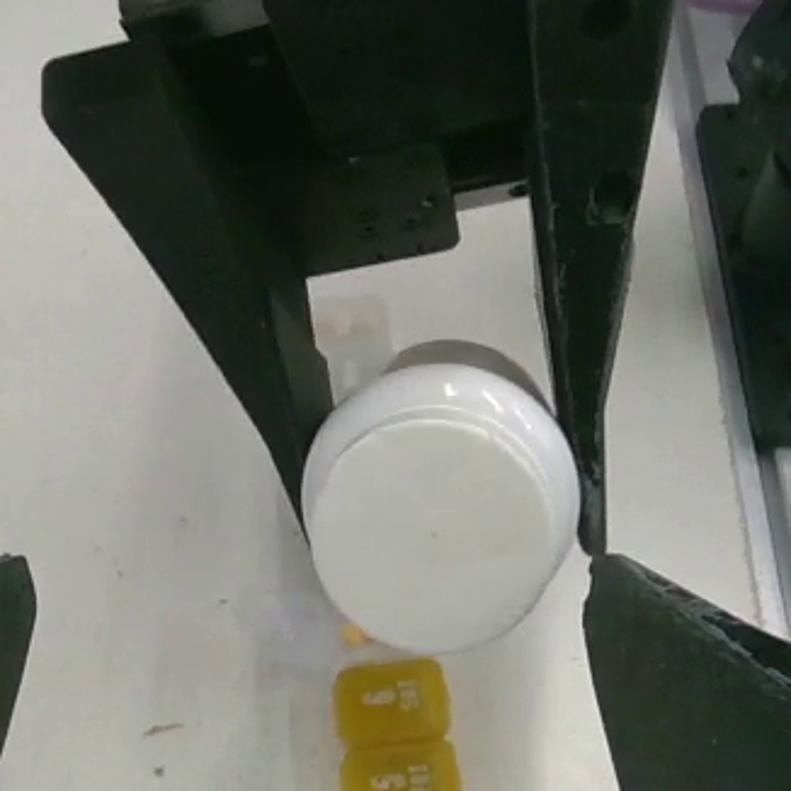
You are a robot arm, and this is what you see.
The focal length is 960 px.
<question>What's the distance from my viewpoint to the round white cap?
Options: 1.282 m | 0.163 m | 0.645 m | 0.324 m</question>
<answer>0.163 m</answer>
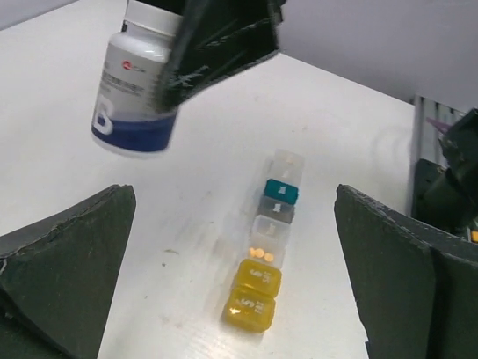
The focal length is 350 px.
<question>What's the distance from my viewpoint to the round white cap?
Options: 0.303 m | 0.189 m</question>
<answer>0.189 m</answer>
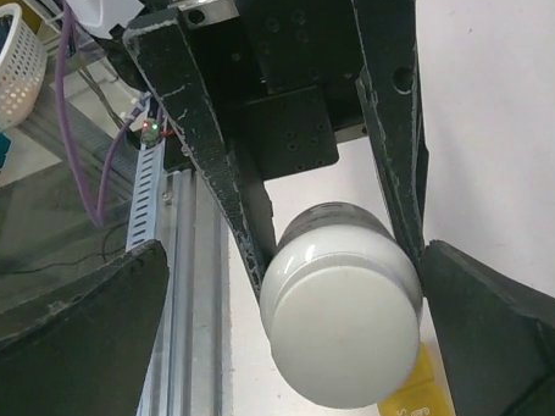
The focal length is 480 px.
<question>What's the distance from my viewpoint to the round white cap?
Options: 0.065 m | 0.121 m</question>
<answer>0.121 m</answer>
